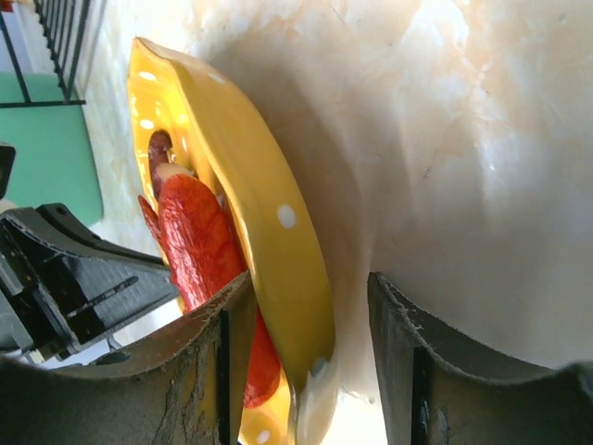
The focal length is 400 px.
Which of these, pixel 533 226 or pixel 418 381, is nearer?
pixel 418 381

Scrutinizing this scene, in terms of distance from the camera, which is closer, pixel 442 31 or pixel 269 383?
pixel 442 31

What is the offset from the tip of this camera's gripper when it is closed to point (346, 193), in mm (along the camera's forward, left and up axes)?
(1, -12, 32)

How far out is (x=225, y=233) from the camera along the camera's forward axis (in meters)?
0.166

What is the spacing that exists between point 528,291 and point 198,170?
0.481 ft

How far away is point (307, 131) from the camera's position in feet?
0.523

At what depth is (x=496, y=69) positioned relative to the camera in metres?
0.096

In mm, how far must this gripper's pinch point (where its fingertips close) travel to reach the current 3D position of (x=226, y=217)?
47

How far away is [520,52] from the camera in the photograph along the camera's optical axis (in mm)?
90

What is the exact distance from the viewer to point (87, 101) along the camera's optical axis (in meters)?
0.432

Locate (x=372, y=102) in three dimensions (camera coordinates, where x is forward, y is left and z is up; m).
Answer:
(0.130, -0.025, 0.039)

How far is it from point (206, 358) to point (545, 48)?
0.099 m

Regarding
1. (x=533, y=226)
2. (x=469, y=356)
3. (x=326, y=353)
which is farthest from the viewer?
(x=326, y=353)

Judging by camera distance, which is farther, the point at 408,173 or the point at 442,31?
the point at 408,173

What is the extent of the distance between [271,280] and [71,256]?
7.41 inches

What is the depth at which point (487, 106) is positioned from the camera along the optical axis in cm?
9.9

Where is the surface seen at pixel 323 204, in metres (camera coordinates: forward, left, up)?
(0.162, -0.011, 0.007)

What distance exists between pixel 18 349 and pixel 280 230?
247 mm

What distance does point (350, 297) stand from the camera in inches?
6.39

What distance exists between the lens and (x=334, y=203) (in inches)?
6.17

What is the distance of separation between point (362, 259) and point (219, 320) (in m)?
0.069

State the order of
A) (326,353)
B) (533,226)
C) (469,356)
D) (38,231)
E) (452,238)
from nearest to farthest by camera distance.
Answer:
(469,356), (533,226), (452,238), (326,353), (38,231)

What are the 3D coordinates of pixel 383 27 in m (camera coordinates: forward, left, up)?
(0.119, -0.026, 0.059)

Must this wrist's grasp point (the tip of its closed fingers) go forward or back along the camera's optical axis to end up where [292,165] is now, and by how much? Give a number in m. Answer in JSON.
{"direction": "forward", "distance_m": 0.025}

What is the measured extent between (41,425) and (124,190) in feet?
1.287

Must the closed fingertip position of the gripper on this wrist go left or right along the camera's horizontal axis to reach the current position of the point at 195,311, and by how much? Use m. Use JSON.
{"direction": "left", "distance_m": 0.033}

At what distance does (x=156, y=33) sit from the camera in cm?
25.4
